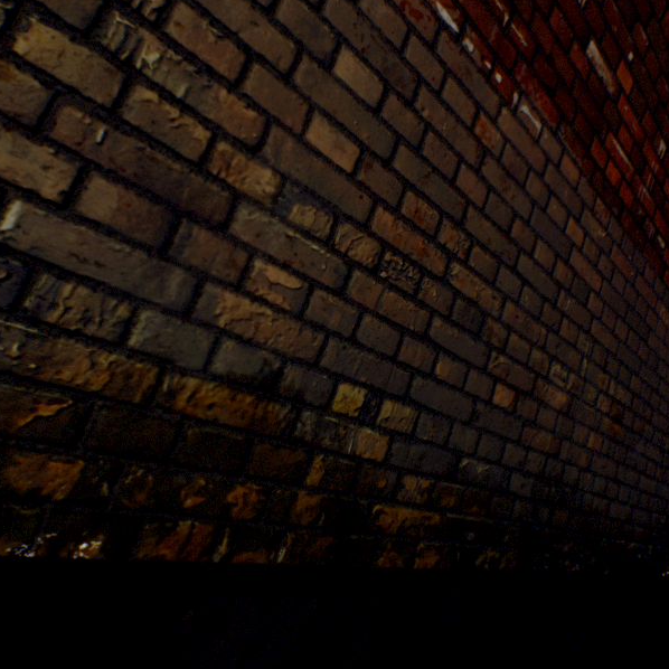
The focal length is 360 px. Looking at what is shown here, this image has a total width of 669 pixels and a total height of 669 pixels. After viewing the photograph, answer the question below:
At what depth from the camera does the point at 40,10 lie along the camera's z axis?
554 mm

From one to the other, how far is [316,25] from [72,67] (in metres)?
0.51

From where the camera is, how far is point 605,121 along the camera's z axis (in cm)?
149

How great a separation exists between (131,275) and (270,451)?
0.46m

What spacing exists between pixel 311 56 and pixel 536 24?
940 millimetres

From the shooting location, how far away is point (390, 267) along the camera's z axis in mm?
962

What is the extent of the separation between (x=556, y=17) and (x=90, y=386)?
1.82 metres

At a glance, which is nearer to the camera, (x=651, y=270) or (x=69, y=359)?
(x=69, y=359)

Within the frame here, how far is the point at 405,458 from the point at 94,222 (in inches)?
36.6

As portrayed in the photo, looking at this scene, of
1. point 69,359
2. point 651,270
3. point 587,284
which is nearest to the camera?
point 69,359

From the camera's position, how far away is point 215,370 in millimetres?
736

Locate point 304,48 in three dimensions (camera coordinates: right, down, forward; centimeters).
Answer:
(-7, -64, 79)

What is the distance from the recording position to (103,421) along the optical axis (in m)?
0.64

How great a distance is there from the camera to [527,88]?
1211 mm

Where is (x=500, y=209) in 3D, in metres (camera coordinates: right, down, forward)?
(0.56, -0.42, 1.19)

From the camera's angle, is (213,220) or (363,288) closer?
(213,220)

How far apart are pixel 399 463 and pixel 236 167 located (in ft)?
2.84

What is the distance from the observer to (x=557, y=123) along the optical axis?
52.0 inches

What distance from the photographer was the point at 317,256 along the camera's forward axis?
0.84 metres

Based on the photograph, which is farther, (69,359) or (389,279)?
(389,279)

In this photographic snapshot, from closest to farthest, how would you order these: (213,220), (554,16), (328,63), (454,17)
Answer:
(213,220)
(328,63)
(454,17)
(554,16)

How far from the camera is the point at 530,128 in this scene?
1240 millimetres

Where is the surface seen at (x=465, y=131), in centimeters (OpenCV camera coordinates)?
(40, -61, 107)
